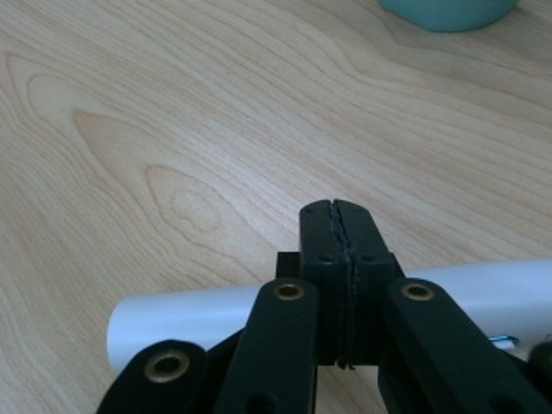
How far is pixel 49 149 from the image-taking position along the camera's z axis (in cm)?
18.0

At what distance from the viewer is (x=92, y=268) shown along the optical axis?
148 millimetres

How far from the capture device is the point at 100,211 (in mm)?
159

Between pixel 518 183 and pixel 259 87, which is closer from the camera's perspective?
pixel 518 183

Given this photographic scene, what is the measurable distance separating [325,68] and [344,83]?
0.01 metres

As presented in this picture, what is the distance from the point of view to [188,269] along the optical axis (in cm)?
14.1

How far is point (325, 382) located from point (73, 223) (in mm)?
118

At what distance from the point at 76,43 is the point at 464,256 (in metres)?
0.22

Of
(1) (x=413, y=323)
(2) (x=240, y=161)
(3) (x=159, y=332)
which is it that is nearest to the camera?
(1) (x=413, y=323)

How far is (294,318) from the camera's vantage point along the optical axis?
64 mm

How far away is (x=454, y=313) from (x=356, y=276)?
0.02 meters

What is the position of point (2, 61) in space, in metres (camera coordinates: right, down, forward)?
(-0.150, -0.081, 0.215)

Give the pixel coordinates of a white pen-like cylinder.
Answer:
[183, 314]

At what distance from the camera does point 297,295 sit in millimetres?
73

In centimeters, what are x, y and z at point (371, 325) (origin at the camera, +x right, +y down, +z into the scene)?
(2.0, 2.5, 7.8)

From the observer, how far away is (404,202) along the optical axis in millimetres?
136

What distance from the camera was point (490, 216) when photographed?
0.13 metres

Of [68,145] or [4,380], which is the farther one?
[68,145]
